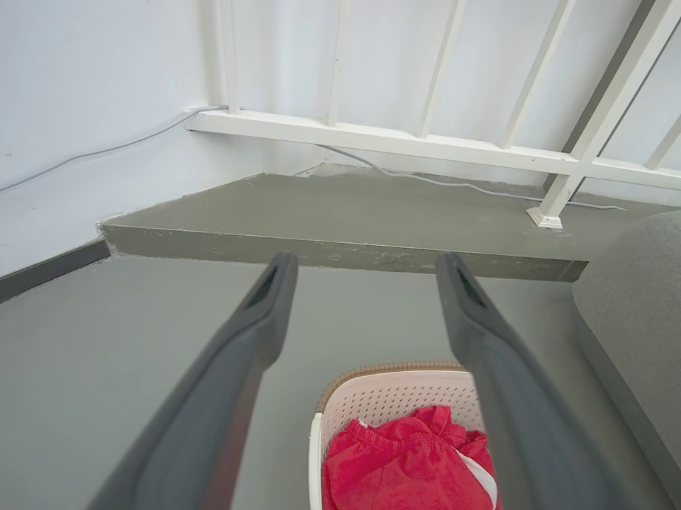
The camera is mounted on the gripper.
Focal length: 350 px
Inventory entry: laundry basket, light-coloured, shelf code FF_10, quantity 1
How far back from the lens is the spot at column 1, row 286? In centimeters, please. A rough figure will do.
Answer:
60 centimeters.
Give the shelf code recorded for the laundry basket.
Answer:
Shelf code FF_10
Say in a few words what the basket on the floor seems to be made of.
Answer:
Perforated plastic, by the look of it
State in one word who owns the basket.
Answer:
Unknown
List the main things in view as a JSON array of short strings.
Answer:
["basket", "red cloth", "white railing", "thin cable", "grey floor", "raised ledge", "white wall", "grey rounded object", "gripper fingers"]
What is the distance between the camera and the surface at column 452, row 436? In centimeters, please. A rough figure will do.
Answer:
48 centimeters.
